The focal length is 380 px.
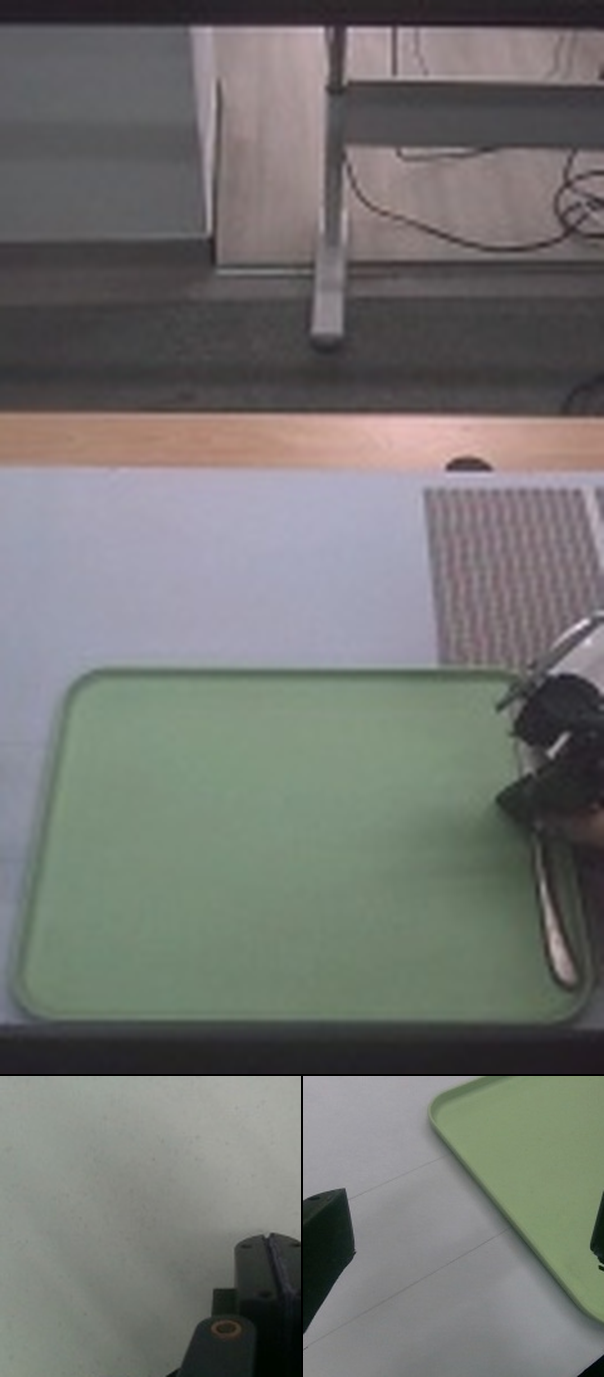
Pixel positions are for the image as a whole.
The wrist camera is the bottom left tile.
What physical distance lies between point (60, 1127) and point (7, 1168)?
23 millimetres

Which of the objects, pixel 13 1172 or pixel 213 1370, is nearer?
pixel 213 1370

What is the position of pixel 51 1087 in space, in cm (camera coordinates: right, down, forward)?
(-3.1, -4.5, 13.5)

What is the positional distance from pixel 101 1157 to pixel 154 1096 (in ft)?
0.08

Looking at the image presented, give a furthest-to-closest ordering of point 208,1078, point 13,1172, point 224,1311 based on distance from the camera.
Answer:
point 13,1172 > point 208,1078 > point 224,1311

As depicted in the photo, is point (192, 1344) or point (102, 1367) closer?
point (192, 1344)

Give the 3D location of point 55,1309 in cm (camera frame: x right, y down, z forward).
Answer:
(-2.9, 2.6, 12.9)

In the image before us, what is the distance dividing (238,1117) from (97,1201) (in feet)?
0.17

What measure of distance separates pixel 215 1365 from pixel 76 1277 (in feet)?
0.24

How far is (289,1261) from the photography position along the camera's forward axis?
0.264ft

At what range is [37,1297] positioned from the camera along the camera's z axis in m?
0.13

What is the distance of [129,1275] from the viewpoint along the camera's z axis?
120 mm

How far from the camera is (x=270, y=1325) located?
0.07 m

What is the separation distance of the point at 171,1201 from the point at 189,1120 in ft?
0.08

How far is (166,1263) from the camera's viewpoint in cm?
11.6

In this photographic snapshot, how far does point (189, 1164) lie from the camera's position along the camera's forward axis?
0.12 metres

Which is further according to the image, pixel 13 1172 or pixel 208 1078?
pixel 13 1172

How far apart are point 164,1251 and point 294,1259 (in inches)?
1.78

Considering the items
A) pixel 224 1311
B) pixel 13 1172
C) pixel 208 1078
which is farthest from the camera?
pixel 13 1172

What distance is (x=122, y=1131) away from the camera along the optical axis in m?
0.12

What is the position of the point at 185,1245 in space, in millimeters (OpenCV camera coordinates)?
(11, 6, 114)

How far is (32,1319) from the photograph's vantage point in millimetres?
132

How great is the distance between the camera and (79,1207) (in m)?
0.13
